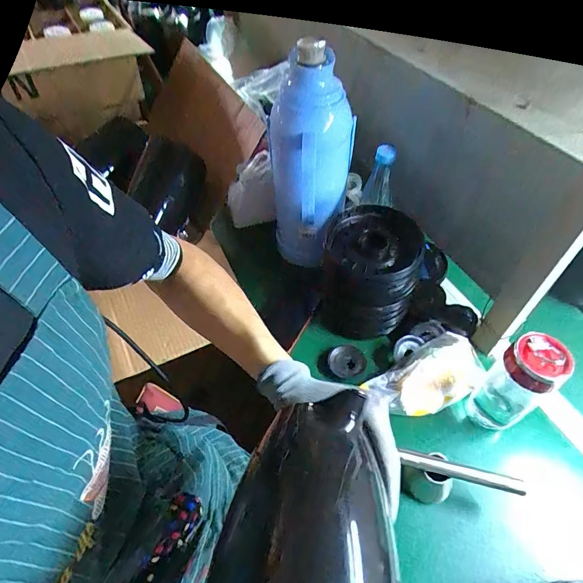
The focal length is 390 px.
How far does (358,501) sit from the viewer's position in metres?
0.29

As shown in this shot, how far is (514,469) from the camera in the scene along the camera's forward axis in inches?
21.22

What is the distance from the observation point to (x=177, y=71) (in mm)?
827

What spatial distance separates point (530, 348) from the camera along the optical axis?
476 millimetres

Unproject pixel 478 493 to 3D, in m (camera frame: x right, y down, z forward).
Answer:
(0.250, 0.271, 0.519)

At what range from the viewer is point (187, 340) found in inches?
25.27

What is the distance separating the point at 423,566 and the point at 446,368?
0.835 feet

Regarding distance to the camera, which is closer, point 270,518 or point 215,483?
point 270,518

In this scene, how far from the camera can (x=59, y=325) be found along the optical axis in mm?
249

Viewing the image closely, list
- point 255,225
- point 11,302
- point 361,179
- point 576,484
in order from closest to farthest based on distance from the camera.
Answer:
point 11,302 → point 576,484 → point 255,225 → point 361,179

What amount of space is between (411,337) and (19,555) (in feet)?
1.79

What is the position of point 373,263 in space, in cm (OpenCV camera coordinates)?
(12.1, -4.2, 57.4)

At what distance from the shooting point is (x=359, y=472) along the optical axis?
0.963ft

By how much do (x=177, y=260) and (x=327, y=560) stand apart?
29.8 centimetres

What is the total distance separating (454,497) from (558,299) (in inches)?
17.08

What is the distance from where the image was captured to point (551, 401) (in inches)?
22.32

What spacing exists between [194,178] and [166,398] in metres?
0.43

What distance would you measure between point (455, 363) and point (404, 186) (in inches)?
16.56

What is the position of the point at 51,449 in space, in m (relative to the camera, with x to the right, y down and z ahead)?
(-0.155, 0.102, 0.250)

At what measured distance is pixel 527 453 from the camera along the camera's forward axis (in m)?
0.55

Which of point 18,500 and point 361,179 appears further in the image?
point 361,179

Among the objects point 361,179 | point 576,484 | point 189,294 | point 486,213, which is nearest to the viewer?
point 189,294
